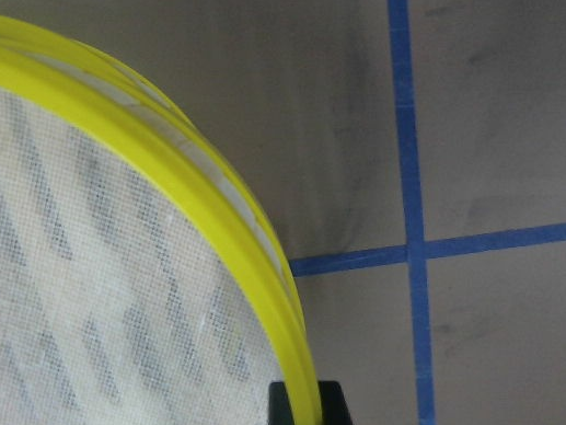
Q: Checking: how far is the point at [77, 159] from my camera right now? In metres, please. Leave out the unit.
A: 0.145
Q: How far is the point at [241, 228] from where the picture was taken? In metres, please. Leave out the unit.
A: 0.114
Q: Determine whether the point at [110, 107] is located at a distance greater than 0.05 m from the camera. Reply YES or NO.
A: YES.
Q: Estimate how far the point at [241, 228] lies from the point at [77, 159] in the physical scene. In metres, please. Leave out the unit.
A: 0.061
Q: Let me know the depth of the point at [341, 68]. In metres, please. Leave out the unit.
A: 0.252
